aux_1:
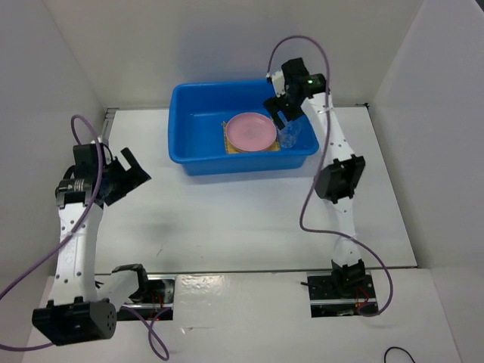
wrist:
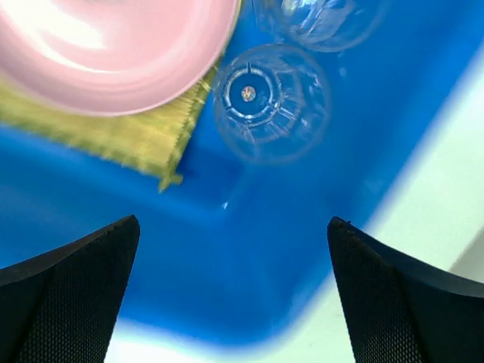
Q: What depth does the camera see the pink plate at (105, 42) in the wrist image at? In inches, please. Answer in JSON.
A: {"value_in": 9.7}
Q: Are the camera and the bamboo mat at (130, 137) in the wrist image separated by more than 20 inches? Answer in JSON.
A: {"value": false}
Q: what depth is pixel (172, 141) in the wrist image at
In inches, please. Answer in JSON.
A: {"value_in": 11.5}
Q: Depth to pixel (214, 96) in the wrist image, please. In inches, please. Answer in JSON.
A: {"value_in": 11.5}
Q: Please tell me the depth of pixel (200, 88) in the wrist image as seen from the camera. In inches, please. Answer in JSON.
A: {"value_in": 11.2}
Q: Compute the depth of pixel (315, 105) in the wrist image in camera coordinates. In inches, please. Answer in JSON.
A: {"value_in": 11.1}
